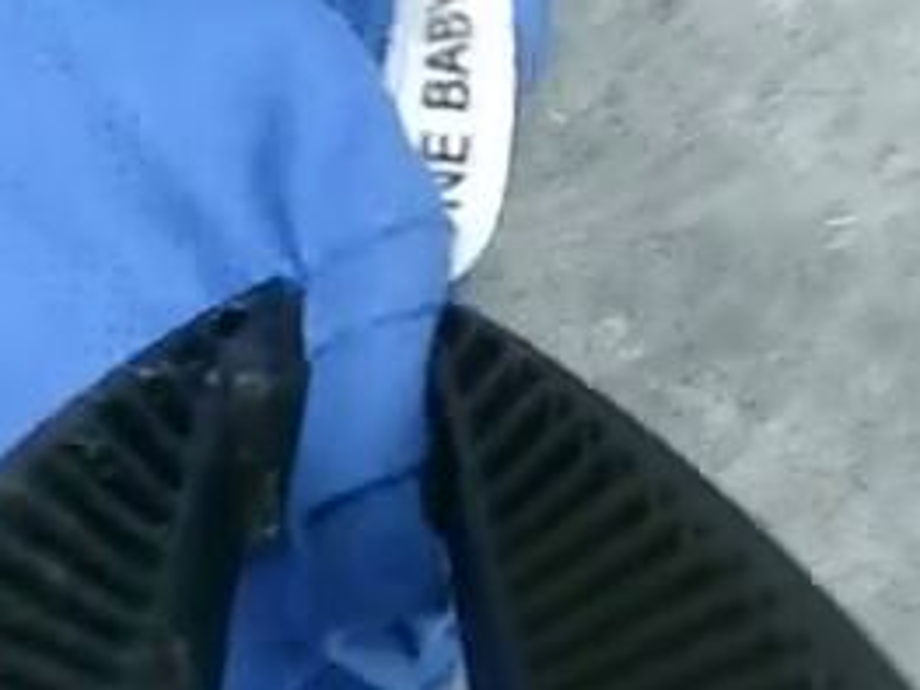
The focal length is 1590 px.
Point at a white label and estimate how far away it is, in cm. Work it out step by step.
Pixel: (449, 64)
Opposite edges: (390, 49), (515, 49)
Apparent span = 515 − 390 = 125 px
Physical span ≈ 1.1 cm
Depth = focal length × physical span ÷ apparent span = 1590 × 1.1 ÷ 125 = 14.0 cm
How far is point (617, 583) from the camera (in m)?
0.10
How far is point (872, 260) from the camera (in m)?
0.18
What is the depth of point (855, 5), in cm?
16.7
